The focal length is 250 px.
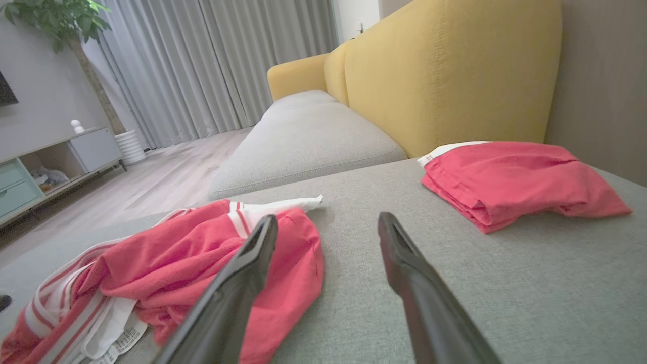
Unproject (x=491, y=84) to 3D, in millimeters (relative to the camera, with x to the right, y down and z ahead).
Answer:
(349, -246, 509)

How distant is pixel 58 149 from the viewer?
80.77 inches

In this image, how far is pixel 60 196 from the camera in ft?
7.558

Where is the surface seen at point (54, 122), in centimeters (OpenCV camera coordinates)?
(-257.3, -76.1, 224.4)

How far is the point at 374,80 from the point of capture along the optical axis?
893 mm

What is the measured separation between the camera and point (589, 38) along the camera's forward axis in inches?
17.43

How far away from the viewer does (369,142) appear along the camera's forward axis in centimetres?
66.9

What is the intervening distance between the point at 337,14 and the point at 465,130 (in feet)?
9.996

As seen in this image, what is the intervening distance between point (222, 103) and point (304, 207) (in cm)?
368.9

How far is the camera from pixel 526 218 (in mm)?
249

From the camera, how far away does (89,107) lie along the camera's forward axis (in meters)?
2.674

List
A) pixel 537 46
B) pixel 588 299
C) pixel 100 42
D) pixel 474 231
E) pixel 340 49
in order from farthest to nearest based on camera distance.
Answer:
pixel 100 42
pixel 340 49
pixel 537 46
pixel 474 231
pixel 588 299

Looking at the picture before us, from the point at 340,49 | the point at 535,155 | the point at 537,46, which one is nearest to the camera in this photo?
the point at 535,155

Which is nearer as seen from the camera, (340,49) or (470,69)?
(470,69)

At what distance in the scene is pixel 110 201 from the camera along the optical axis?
1.841m

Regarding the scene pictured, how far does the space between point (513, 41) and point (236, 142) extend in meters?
2.703

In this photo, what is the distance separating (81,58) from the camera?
8.024 feet

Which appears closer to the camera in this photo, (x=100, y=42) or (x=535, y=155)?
(x=535, y=155)

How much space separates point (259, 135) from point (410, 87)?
0.596 meters

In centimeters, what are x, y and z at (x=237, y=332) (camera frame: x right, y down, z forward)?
(-2.4, 3.7, 6.9)

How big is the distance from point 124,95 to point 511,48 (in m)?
4.269

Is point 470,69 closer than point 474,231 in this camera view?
No

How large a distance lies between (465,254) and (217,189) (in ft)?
1.901
